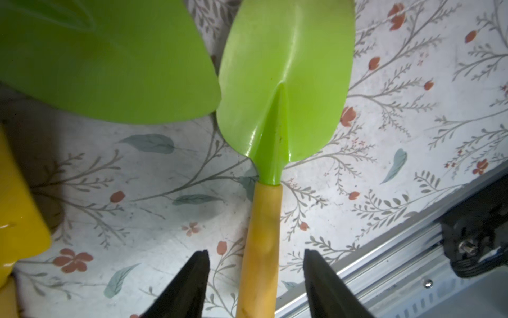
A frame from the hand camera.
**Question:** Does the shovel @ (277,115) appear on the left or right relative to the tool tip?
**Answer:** Right

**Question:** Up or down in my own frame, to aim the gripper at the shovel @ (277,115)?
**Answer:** Up

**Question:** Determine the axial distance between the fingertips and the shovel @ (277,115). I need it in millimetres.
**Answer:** Approximately 33 millimetres

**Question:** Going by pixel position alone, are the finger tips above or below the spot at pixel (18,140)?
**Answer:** Below

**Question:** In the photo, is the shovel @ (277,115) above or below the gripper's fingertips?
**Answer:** Above

